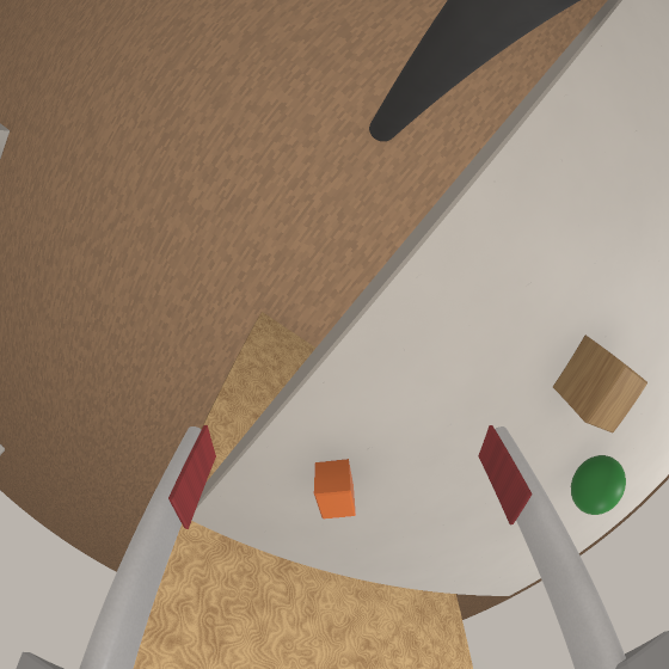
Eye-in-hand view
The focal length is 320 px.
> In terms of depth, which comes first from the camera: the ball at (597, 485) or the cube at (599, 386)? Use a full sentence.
Comparing the ball at (597, 485) with the cube at (599, 386), the nearer to the camera is the cube.
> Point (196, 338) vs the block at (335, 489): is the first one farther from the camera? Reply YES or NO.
YES.
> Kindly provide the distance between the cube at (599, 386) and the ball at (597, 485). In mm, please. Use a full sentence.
The vector from the cube at (599, 386) to the ball at (597, 485) has a length of 144 mm.
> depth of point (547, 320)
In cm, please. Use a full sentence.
The range from the camera to point (547, 320) is 19.2 cm.
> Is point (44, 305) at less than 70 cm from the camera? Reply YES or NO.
NO.
